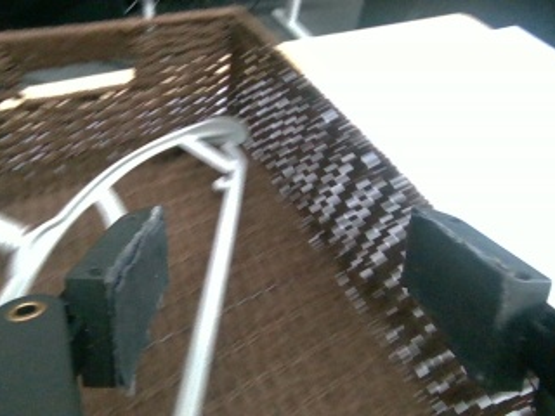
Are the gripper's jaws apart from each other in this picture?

Yes, they are apart.

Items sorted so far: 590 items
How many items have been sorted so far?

A total of 590 items have been sorted so far.

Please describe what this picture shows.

The picture shows the dark jaws of a gripper over a brown woven basket that holds a white plastic object resembling a hanger, with a bright white surface to the right.

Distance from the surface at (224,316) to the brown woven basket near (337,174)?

Somewhere around 0.129 m.

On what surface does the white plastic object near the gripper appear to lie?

It appears to lie on the brown woven bottom of a basket.

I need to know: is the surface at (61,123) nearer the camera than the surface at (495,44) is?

Yes.

